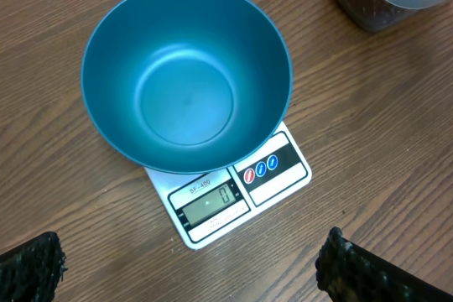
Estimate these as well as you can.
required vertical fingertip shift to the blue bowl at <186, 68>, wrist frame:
0.024 m up
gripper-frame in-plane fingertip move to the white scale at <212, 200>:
0.018 m right / 0.094 m down
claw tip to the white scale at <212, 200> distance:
0.182 m
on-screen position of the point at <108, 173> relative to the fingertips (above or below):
above
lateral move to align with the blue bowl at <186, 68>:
0.009 m left
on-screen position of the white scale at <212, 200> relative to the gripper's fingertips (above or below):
above
